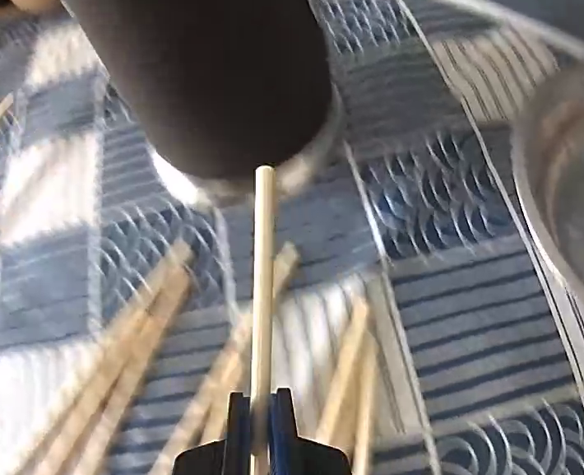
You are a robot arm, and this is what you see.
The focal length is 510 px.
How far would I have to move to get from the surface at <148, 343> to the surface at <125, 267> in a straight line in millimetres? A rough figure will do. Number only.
48

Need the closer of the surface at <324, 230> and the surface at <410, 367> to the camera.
surface at <410, 367>

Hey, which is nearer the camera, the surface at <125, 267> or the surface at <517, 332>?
surface at <517, 332>

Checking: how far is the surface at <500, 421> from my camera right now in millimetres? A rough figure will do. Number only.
190

